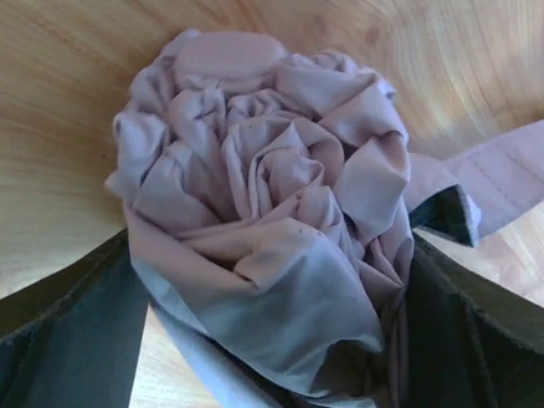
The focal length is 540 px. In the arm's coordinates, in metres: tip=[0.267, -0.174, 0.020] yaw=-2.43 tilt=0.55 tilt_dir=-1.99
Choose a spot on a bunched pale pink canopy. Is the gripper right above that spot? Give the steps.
Bunched pale pink canopy: at (270, 151)
Spot straight below the gripper: (265, 231)
Error right in the image ≈ -0.007 m
Error up in the image ≈ 0.041 m
Image right, in the arm's axes = (cos(yaw), sin(yaw)) = (cos(-2.43), sin(-2.43)) = (-0.757, -0.653)
Image up, in the arm's axes = (-sin(yaw), cos(yaw)) = (0.653, -0.757)
Move = error right × image right + error up × image up = -0.007 × (-0.757, -0.653) + 0.041 × (0.653, -0.757) = (0.032, -0.026) m
Goal = tip + move = (0.267, -0.174) + (0.032, -0.026) = (0.299, -0.200) m
Length of the move = √(0.032² + (-0.026)²) = 0.041 m
Lined up (within 0.02 m)? 0.041 ≥ 0.02, so no
